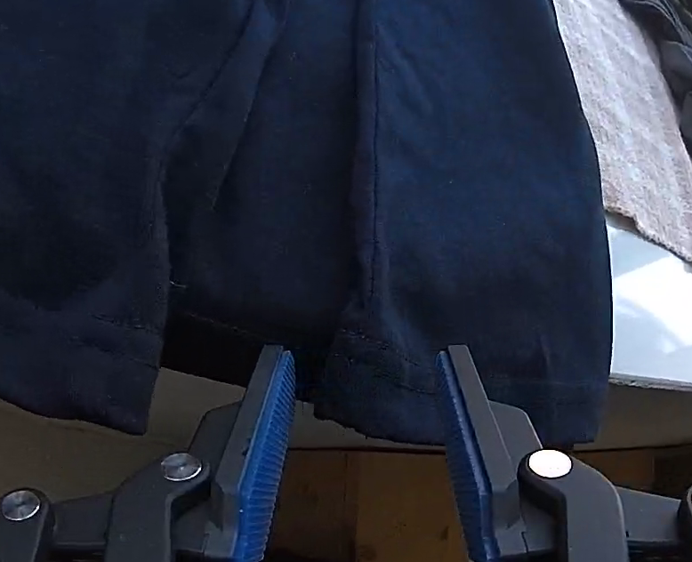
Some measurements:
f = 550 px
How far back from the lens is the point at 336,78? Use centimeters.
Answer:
Roughly 14.4 cm.
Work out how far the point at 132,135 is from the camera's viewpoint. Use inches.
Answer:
Estimated at 4.2 in.
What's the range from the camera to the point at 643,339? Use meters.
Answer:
About 0.202 m.
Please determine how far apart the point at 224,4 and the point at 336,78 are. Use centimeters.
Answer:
~3.7 cm
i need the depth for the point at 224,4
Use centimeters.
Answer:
Roughly 12.6 cm.
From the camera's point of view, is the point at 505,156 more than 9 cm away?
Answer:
yep
